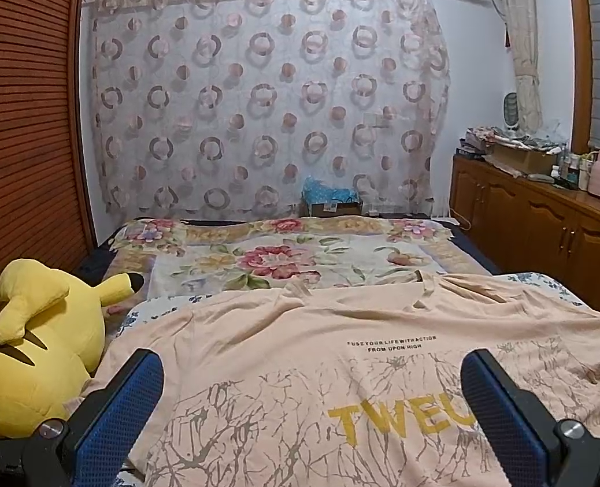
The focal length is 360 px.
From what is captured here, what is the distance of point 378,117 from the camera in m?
2.090

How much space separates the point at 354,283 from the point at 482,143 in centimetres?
143.3

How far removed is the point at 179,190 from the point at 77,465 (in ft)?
7.258

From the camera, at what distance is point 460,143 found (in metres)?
2.196

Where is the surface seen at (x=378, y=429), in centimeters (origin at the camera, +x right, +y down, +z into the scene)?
(6.6, 15.8, 27.0)

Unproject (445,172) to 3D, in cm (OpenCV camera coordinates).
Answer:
(98.6, -49.1, 226.9)

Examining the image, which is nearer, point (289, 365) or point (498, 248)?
point (289, 365)

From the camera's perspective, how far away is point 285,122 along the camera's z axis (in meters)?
2.059

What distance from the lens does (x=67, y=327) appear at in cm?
55.2

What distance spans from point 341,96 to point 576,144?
1.439 m

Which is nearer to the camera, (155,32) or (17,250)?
(17,250)

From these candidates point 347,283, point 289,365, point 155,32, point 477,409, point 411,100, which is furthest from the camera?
point 411,100

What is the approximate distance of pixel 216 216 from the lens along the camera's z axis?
2.202 m

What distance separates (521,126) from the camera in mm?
1856

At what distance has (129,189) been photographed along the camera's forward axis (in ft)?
6.810

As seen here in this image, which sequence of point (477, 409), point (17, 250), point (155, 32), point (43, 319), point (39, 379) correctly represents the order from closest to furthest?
point (477, 409) → point (39, 379) → point (43, 319) → point (17, 250) → point (155, 32)

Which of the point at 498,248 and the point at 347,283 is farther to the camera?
the point at 498,248

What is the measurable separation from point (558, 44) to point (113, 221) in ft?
9.932

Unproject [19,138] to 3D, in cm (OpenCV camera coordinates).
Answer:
(-79.9, -30.6, 75.7)

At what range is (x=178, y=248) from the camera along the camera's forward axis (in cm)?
130.7

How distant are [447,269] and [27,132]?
142.3cm

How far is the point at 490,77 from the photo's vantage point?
204.7 cm

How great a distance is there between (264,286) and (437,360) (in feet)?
2.453
